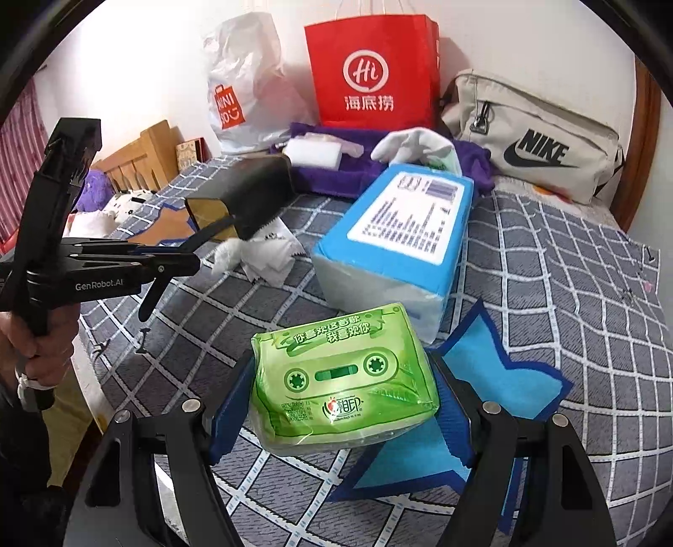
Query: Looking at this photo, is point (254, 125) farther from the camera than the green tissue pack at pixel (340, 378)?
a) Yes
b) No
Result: a
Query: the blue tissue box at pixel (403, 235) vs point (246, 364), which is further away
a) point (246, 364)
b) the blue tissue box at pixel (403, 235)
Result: b
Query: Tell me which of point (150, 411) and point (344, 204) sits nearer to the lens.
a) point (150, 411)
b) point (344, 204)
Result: a
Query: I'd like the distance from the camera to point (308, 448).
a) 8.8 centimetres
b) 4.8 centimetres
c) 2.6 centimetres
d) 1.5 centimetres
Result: a
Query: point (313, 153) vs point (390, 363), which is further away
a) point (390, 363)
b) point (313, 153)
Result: b
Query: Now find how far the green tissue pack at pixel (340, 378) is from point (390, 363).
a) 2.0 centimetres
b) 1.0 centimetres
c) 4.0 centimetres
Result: a
